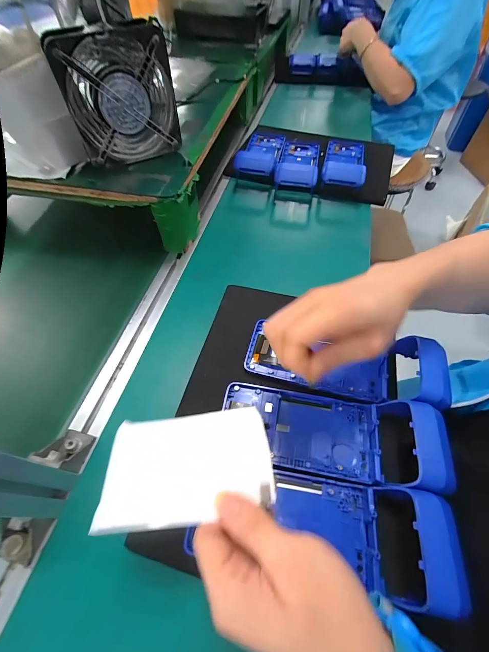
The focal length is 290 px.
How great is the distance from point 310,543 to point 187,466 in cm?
10.0

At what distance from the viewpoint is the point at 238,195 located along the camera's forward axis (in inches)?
24.14

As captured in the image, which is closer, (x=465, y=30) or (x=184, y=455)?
(x=184, y=455)

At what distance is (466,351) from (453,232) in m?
1.13

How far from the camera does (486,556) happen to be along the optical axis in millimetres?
209

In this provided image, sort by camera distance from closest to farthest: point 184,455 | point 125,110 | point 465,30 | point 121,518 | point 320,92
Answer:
point 121,518, point 184,455, point 125,110, point 465,30, point 320,92

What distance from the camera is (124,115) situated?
0.41 meters

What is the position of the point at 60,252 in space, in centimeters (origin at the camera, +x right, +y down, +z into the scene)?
(-34.0, -13.5, 52.6)

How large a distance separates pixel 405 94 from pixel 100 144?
2.813ft

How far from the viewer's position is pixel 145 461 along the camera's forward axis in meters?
0.22

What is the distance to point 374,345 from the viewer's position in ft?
0.75

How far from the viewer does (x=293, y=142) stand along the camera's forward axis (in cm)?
69.6

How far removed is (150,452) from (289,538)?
120 millimetres

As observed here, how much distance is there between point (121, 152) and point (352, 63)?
916mm

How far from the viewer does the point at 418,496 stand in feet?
0.80

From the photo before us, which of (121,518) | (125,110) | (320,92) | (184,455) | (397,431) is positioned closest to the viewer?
(121,518)

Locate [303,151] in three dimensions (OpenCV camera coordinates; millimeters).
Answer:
(138, -407, 680)

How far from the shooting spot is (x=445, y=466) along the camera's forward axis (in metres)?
0.26

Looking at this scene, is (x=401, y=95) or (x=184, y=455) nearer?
(x=184, y=455)

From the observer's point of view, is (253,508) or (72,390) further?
(72,390)

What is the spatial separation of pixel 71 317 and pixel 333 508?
564mm

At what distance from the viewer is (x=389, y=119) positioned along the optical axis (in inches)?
38.22

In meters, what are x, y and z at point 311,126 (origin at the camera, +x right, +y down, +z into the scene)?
(0.226, -0.672, 0.984)
